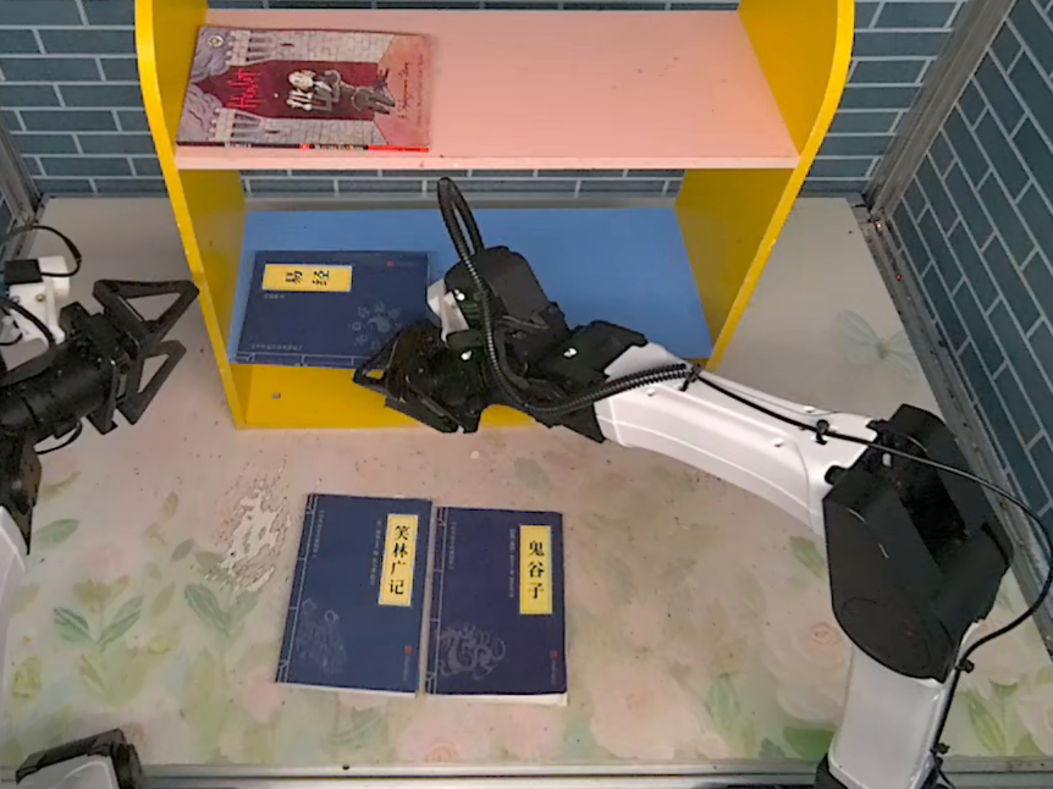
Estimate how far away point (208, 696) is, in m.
0.83
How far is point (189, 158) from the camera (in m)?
0.70
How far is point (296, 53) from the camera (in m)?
0.76
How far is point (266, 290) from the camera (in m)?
0.94
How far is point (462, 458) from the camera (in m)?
0.99
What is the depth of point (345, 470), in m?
0.98
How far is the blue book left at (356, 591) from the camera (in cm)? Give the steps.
Actual size ~ 14.3 cm
Edge pixels: (284, 585), (429, 597)
Apparent size = sqrt((429 - 284)**2 + (597 - 585)**2) = 145 px
Focal length ~ 900 px
Distance = focal length * actual size / apparent size = 900 * 14.3 / 145 = 88.8 cm
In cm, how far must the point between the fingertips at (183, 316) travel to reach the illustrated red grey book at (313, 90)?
21.8
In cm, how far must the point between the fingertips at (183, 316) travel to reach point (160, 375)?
5.4
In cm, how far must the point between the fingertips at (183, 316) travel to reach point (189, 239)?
6.6
